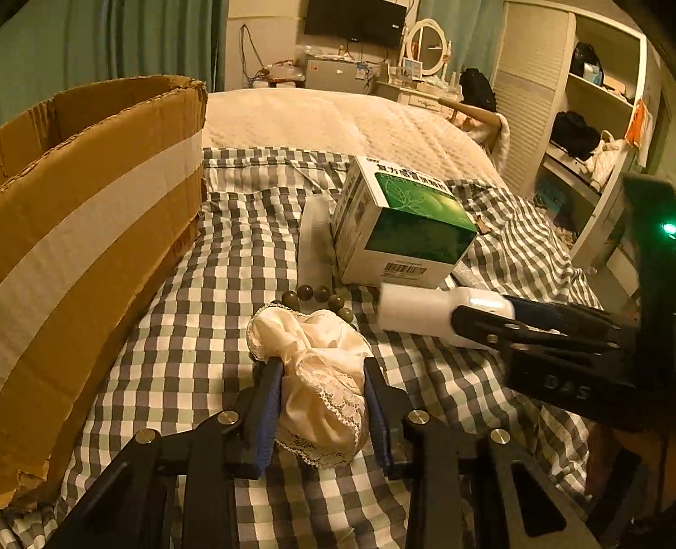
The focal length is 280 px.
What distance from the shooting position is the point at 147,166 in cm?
11.8

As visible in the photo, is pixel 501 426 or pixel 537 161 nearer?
pixel 501 426

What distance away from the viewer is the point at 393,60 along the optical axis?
1661mm

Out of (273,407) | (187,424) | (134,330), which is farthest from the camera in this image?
(134,330)

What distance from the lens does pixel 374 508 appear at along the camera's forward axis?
101 mm

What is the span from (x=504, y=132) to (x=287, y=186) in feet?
5.28

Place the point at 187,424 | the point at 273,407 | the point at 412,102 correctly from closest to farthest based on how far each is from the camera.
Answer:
the point at 273,407 < the point at 187,424 < the point at 412,102

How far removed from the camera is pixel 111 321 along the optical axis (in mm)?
119

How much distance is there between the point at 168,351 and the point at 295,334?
0.10 m

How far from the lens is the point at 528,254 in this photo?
10.82 inches

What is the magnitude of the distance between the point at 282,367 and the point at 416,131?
1.349 feet

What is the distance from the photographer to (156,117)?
108 millimetres

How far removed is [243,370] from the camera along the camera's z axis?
15.1 cm

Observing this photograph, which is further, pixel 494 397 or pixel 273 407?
pixel 494 397

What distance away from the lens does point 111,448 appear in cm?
9.0

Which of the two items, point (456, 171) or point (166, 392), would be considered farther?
point (456, 171)

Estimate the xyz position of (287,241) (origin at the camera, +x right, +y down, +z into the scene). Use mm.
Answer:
(-42, -28, 230)

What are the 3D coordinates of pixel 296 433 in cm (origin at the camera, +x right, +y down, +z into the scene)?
(-1.4, 5.7, 8.7)

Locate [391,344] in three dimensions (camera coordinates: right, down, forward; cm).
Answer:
(3.5, 4.5, 17.7)

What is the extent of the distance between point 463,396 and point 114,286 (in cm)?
21.5

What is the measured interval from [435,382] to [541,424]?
0.303ft

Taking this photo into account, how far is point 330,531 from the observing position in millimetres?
90

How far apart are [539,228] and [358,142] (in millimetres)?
270
